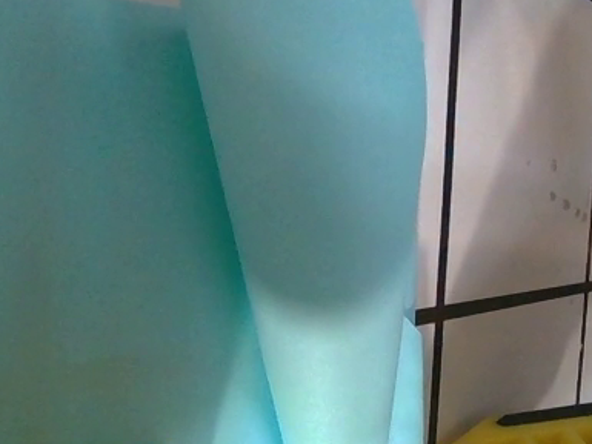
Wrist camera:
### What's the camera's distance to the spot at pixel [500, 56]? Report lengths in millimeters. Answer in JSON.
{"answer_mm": 165}

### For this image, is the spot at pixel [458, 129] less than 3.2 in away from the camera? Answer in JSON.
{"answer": false}

